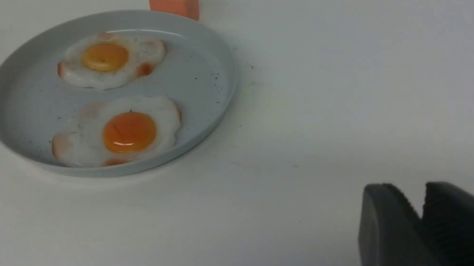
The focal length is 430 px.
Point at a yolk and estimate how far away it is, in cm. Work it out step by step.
Location: (128, 133)
Edges: (103, 136), (156, 128)
Apparent size = √((156 - 103)² + (136 - 128)²) = 54 px
Actual size ≈ 3.6 cm
Distance = focal length · actual size / apparent size = 430 · 3.6 / 54 = 28.7 cm
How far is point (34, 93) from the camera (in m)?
0.342
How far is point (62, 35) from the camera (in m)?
0.380
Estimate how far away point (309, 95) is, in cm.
34.5
